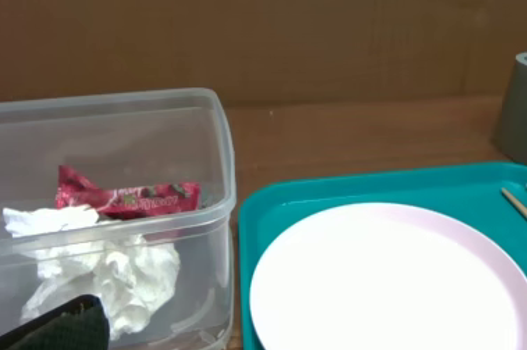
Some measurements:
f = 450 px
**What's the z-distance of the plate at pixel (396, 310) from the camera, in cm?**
30.2 cm

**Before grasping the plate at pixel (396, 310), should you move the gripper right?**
yes

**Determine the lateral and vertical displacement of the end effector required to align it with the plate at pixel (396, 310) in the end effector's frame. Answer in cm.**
right 4.8 cm and down 15.1 cm

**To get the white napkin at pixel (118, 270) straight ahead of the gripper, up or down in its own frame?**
down

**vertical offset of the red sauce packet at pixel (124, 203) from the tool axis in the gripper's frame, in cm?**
down 10.7 cm

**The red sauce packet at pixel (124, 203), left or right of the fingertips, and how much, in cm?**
left 15.2 cm

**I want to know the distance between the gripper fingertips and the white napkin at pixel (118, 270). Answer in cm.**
17.4 cm

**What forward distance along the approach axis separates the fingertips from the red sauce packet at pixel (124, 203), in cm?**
22.2 cm

